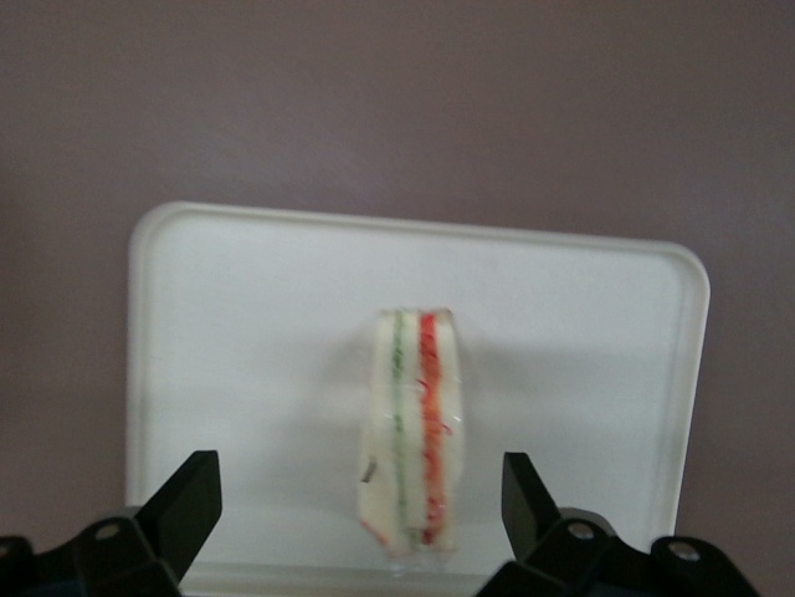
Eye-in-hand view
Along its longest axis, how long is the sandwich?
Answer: About 0.147 metres, I think.
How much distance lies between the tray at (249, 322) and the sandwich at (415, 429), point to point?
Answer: Roughly 0.132 metres in a straight line.
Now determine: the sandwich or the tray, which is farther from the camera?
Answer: the tray
